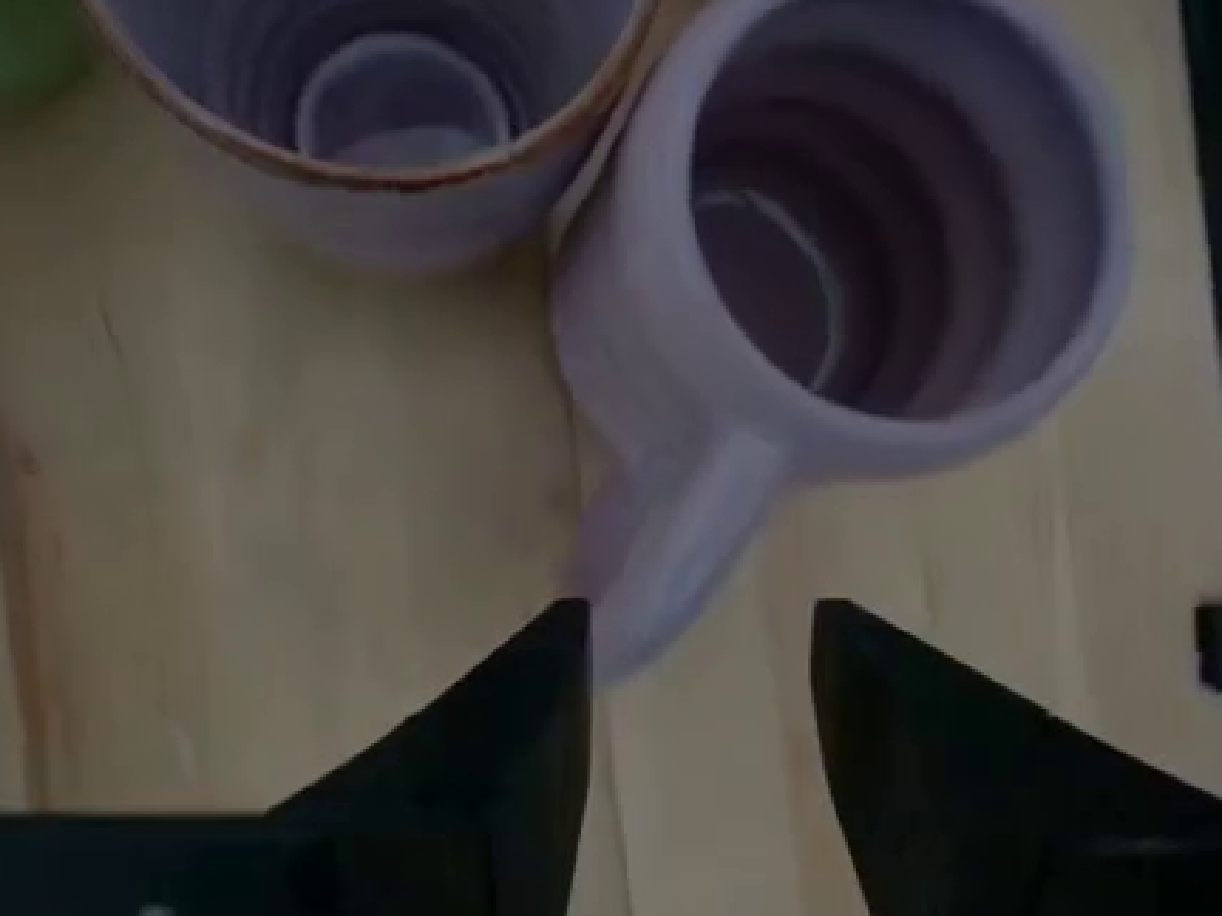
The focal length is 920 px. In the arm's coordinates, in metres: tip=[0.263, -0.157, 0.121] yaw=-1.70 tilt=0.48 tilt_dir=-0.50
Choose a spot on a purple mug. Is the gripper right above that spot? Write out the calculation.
Purple mug: at (812, 114)
Spot straight below the gripper: (645, 632)
Offset right in the picture: about 0.034 m
Offset up in the picture: about 0.096 m
Picture right, in the arm's axes = (cos(yaw), sin(yaw)) = (cos(-1.70), sin(-1.70)) = (-0.129, -0.992)
Picture up, in the arm's axes = (-sin(yaw), cos(yaw)) = (0.992, -0.129)
Move = offset right * picture right + offset up * picture up = 0.034 * (-0.129, -0.992) + 0.096 * (0.992, -0.129) = (0.091, -0.046) m
Target = tip + move = (0.263, -0.157) + (0.091, -0.046) = (0.354, -0.203) m
Distance to move = sqrt(0.091^2 + (-0.046)^2) = 0.102 m
Lined up (within 0.02 m)? 0.102 >= 0.02, so no
